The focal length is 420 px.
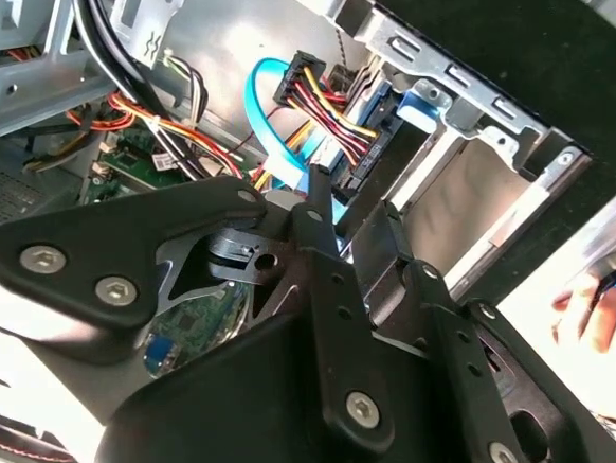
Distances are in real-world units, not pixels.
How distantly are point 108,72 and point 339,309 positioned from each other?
203mm

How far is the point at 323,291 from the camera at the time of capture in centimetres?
8.6

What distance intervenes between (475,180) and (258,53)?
183 millimetres

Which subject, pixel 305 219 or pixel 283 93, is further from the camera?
pixel 283 93

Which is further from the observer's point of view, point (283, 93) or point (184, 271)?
point (283, 93)

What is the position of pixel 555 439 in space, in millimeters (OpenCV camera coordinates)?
(55, 46, 90)

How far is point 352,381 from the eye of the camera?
68 mm

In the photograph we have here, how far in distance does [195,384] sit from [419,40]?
0.136 metres

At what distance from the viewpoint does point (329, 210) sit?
5.13 inches

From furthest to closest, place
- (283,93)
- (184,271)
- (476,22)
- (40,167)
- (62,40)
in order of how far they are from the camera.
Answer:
(40,167), (62,40), (283,93), (476,22), (184,271)

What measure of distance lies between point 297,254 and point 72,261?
49 millimetres

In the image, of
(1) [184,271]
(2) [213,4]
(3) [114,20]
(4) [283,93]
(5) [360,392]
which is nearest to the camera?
(5) [360,392]

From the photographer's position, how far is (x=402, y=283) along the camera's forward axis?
0.122 metres

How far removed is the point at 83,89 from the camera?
10.60 inches

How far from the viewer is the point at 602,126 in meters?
0.149

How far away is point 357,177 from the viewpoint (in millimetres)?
190

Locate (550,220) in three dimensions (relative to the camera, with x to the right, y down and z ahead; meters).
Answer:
(0.101, -0.004, 0.170)

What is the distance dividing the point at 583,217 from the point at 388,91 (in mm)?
97

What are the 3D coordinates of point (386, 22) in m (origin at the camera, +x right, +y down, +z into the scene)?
(0.028, -0.073, 0.145)

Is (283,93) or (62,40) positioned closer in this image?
(283,93)

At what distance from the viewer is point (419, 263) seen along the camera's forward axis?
0.125m

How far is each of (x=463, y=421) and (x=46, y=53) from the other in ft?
0.821

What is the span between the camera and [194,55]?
32.1 cm
